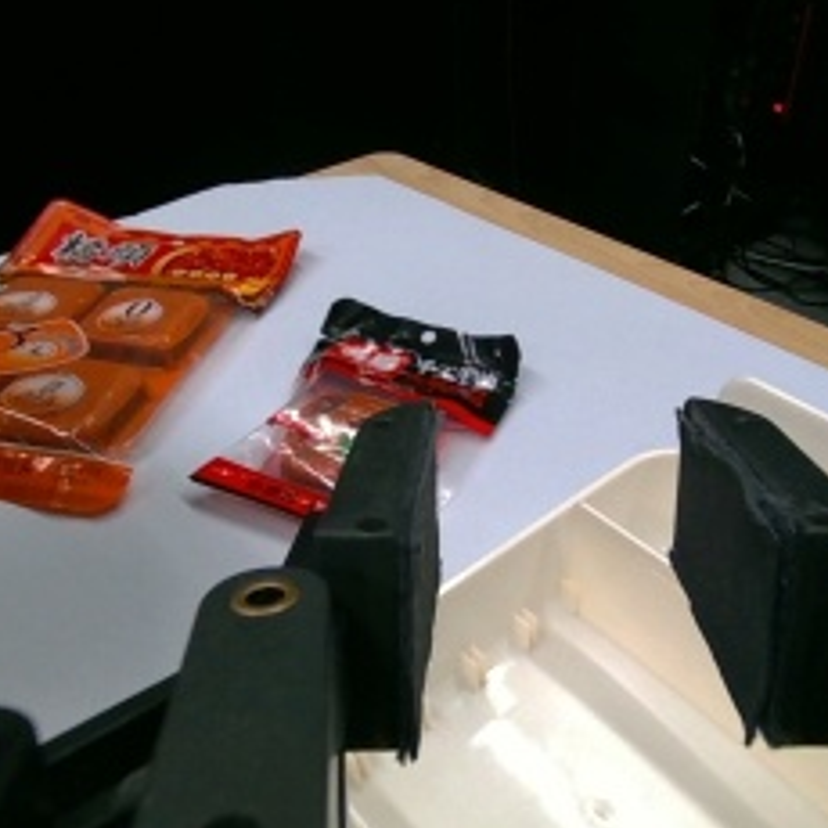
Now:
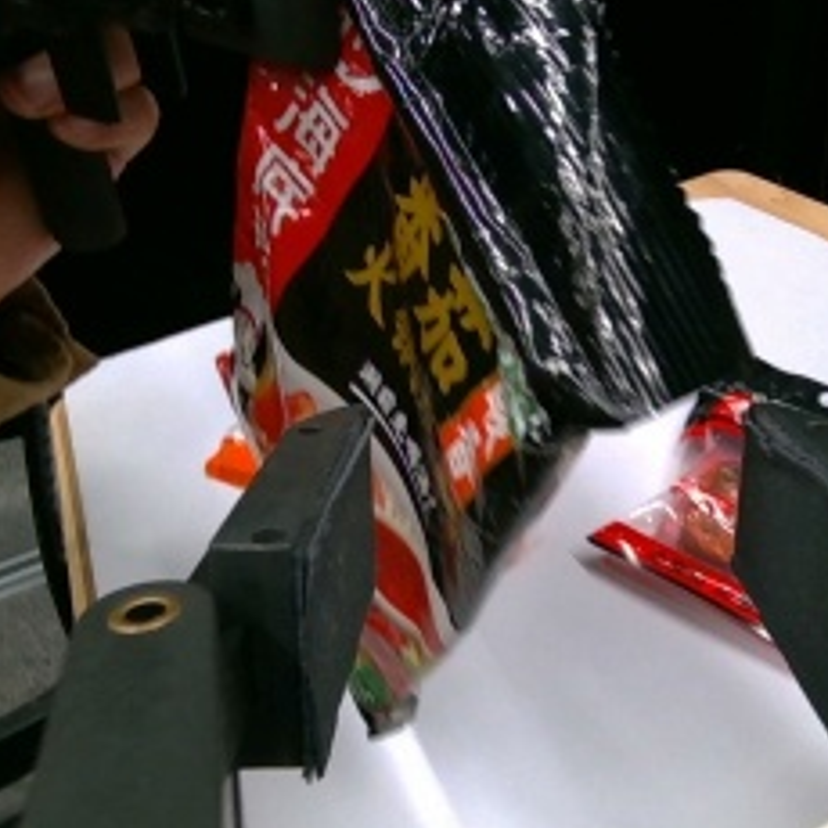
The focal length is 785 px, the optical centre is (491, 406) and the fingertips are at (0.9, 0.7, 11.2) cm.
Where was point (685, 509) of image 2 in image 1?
[283, 439]
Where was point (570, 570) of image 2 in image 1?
[176, 510]
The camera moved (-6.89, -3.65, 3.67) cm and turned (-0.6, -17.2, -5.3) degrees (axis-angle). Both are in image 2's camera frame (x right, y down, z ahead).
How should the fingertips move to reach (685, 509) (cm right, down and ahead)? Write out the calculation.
Same point in image 1: (283, 439)
Lens distortion: small
Without the rotation = (283, 439) rotated by (0.6, 17.2, 5.3) degrees = (521, 422)
Shift in x = 521 − 685 = -164 px
Pixels from centre = 521 − 491 = 30 px
Depth = (focal length × move right − pixels from centre × move ahead) / shift = (785 × (-6.89) − 30 × 3.67) / (-164) = (-5408.65 − 110.1) / (-164) = -5518.75 / (-164) = 33.7 cm
Right of the camera = (x − centre x) × depth / focal length = (685 − 491) × 33.7 / 785 = 8.3 cm
Down from the camera = (y − centre y) × depth / focal length = (509 − 406) × 33.7 / 785 = 4.4 cm
From the fingertips = (right, down, depth) − fingertips = (8.3, 4.4, 33.7) − (0.9, 0.7, 11.2) = (7.4, 3.7, 22.5) cm
If I closed now, would that point be between the fingertips? no
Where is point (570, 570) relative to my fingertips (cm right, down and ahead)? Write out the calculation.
Same point in image 1: (176, 510)
Lens distortion: small
Without the rotation = (176, 510) rotated by (0.6, 17.2, 5.3) degrees = (420, 478)
Shift in x = 420 − 570 = -150 px
Pixels from centre = 420 − 491 = -71 px
Depth = (focal length × move right − pixels from centre × move ahead) / shift = (785 × (-6.89) − (-71) × 3.67) / (-150) = (-5408.65 − (-260.57)) / (-150) = -5148.08 / (-150) = 34.3 cm
Right of the camera = (x − centre x) × depth / focal length = (570 − 491) × 34.3 / 785 = 3.5 cm
Down from the camera = (y − centre y) × depth / focal length = (570 − 406) × 34.3 / 785 = 7.2 cm
From the fingertips = (right, down, depth) − fingertips = (3.5, 7.2, 34.3) − (0.9, 0.7, 11.2) = (2.6, 6.5, 23.1) cm
If I closed now, would that point be between the fingertips? no
